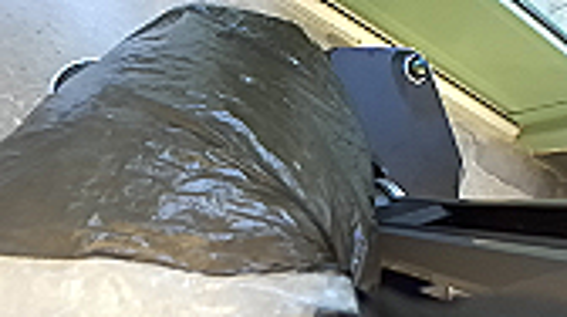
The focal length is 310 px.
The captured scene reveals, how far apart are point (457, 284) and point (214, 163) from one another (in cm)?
16.3

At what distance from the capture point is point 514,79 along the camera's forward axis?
107.9 cm

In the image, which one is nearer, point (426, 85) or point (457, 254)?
point (457, 254)

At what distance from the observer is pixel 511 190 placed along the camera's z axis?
1.151 meters

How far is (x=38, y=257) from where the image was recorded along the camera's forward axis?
0.356ft

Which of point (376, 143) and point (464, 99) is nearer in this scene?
point (376, 143)

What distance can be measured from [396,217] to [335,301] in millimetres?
169

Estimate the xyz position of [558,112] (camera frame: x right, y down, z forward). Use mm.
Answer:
(995, -166, 1105)

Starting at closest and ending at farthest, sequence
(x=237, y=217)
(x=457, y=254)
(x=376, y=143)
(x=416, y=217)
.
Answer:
(x=237, y=217)
(x=457, y=254)
(x=416, y=217)
(x=376, y=143)

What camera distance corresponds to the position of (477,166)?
1084 mm

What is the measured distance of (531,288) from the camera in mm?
147

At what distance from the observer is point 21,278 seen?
10.7cm

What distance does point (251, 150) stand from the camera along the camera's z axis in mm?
138

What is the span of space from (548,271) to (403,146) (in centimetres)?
44.7

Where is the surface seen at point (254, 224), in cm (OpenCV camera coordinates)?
(-1.1, 2.6, 12.1)

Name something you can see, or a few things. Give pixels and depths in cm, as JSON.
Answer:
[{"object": "bag", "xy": [194, 153], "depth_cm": 13.1}]

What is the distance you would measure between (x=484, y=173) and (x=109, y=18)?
4.073 feet

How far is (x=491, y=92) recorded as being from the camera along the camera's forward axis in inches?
45.50
